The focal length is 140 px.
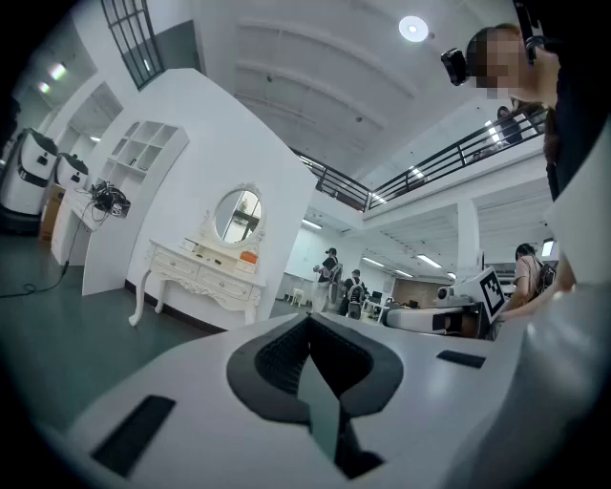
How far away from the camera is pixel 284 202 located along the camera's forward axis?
151.2 centimetres

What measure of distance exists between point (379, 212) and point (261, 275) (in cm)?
289.2

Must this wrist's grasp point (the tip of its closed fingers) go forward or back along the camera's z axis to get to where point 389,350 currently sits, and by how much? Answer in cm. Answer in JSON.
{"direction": "back", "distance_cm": 5.7}

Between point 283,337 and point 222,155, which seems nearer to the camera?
point 283,337

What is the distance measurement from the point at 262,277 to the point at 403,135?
485.0cm

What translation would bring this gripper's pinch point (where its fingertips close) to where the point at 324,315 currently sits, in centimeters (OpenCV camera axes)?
(0.4, -0.1, -1.2)

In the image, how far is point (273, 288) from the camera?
1.40 m

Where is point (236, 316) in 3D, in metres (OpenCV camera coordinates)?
(-0.699, 0.720, 1.256)

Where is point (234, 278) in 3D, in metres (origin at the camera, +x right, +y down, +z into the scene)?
(-0.497, 0.236, 0.914)

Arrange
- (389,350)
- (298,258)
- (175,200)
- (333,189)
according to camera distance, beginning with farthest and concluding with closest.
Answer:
(298,258) > (333,189) > (175,200) > (389,350)

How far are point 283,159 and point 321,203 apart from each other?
1926 millimetres

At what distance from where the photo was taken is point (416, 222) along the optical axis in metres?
2.31

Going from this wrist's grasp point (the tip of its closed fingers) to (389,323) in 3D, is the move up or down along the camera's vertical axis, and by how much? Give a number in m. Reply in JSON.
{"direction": "down", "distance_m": 0.041}

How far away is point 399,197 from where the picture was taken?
8.100 ft

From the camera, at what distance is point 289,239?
1.51m

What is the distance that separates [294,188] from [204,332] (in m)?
1.80

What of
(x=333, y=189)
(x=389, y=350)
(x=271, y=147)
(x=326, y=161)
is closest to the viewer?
(x=389, y=350)

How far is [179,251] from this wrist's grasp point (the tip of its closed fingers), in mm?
1185

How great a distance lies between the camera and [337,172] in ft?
12.03

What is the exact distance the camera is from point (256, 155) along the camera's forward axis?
146.4 cm

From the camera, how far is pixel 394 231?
332.2 cm

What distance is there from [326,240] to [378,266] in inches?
126.89

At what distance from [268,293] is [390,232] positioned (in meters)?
3.45

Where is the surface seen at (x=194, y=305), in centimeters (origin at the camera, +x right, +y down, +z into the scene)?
(-111.8, 60.8, 115.4)

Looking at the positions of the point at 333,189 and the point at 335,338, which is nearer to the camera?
the point at 335,338

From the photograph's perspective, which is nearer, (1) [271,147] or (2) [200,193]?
(2) [200,193]

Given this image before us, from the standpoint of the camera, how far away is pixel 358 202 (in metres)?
3.68
